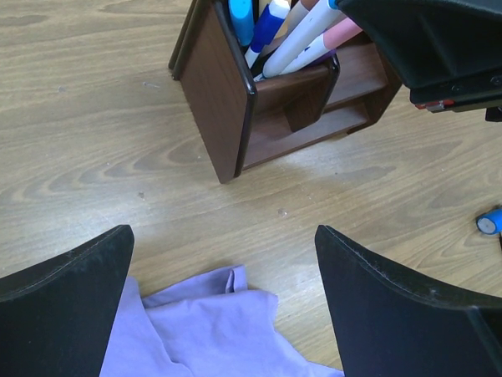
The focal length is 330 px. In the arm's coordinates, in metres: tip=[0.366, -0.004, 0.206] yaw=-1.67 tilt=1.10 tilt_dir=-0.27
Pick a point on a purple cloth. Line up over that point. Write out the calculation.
Purple cloth: at (218, 321)
Spot straight below the gripper: (172, 246)
Offset right in the picture ≈ 0.041 m
Offset up in the picture ≈ -0.068 m
Picture right, in the arm's axes = (cos(yaw), sin(yaw)) = (cos(-1.67), sin(-1.67)) = (-0.099, -0.995)
Picture up, in the arm's axes = (-sin(yaw), cos(yaw)) = (0.995, -0.099)
Move = offset right × picture right + offset up × picture up = 0.041 × (-0.099, -0.995) + (-0.068) × (0.995, -0.099) = (-0.072, -0.034) m
Target = tip + move = (0.366, -0.004) + (-0.072, -0.034) = (0.294, -0.038) m
Distance to move = √((-0.072)² + (-0.034)²) = 0.080 m
Lined up before the move (within 0.02 m)? 0.080 ≥ 0.02, so no
